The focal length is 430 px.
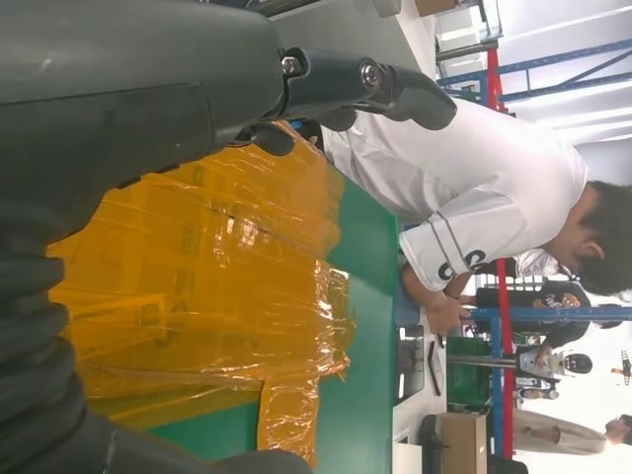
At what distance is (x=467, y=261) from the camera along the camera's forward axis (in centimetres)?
78.7

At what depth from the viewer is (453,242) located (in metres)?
0.77

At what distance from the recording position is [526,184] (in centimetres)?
76.8

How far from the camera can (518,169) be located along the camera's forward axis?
0.77 meters

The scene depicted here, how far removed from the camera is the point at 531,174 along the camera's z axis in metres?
0.77

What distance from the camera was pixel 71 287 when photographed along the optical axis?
0.922 ft

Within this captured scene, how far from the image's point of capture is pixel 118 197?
315 millimetres
